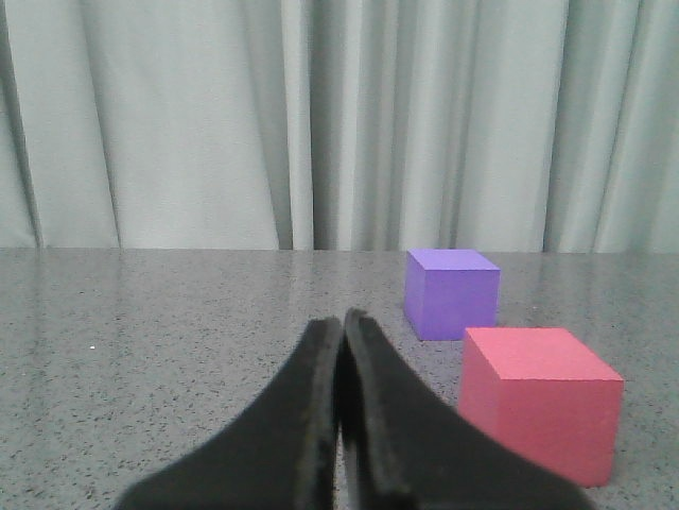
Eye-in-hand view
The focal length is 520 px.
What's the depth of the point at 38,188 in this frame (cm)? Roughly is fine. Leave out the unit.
63
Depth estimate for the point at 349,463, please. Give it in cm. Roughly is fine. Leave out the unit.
9
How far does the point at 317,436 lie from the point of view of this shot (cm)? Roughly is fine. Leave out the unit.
7
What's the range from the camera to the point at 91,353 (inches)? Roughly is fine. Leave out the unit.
15
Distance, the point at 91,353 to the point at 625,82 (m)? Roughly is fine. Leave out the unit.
0.67
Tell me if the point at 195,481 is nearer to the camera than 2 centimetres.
No
